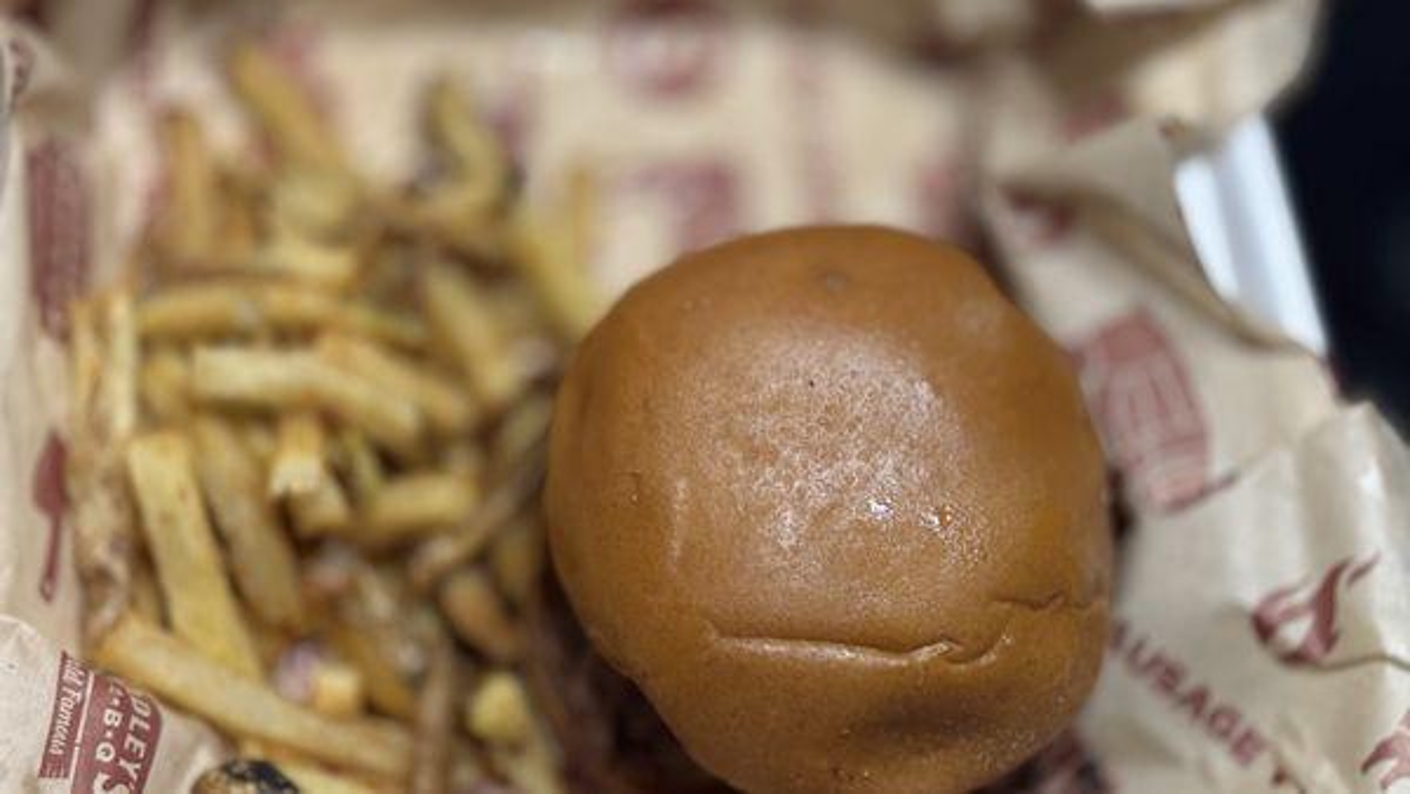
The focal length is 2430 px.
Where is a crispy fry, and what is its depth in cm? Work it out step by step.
Position in the image: (99, 468)
Edges: (92, 299), (104, 630)
Size in the image = √((104 − 92)² + (630 − 299)²) = 331 px
Physical size ≈ 7.3 cm
Depth = focal length × physical size / size in the image = 2430 × 7.3 / 331 = 53.6 cm
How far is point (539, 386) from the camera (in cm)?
57.6
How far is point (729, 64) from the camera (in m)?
0.673
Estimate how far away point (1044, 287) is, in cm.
60.0
